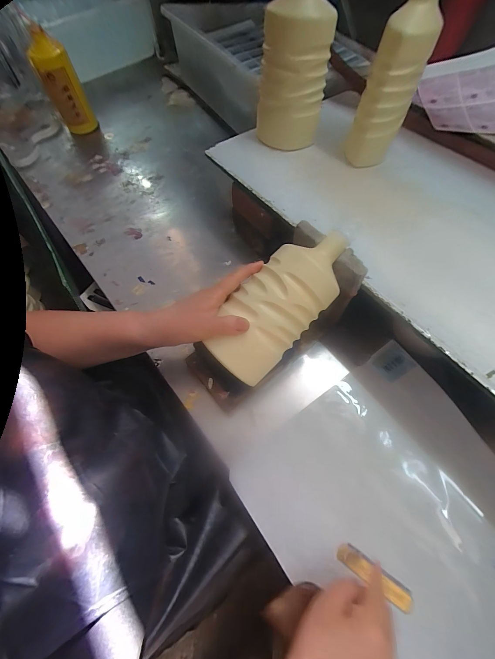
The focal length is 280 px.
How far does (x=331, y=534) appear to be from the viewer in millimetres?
353

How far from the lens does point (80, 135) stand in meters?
0.68

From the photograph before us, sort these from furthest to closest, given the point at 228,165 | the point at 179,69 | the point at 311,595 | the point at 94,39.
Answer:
the point at 94,39, the point at 179,69, the point at 228,165, the point at 311,595

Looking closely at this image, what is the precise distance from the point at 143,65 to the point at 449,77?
730 mm

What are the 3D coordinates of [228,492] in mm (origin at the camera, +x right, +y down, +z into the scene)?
(-25, 218, 371)

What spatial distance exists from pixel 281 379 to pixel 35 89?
0.94m

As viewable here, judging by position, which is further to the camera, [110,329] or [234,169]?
[234,169]

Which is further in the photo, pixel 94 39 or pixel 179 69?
pixel 94 39

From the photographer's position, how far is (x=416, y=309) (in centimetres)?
35.9

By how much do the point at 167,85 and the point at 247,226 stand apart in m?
0.57

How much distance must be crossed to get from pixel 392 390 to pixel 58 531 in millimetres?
438

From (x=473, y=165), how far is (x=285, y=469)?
616mm

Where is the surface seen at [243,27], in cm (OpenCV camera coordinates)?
(-0.9, -64.9, 59.5)

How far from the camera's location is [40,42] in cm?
53.5

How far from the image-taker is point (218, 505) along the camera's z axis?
36.1 centimetres

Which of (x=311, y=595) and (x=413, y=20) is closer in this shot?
(x=311, y=595)

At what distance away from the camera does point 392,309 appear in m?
0.36

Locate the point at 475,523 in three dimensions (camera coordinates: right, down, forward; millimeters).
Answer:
(296, 253, 361)

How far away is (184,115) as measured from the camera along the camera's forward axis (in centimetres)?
71.0

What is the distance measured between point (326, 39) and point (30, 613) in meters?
0.64

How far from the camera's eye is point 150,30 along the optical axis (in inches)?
27.27

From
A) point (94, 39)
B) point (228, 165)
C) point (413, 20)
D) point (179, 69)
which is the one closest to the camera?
point (413, 20)

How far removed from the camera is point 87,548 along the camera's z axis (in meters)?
0.20
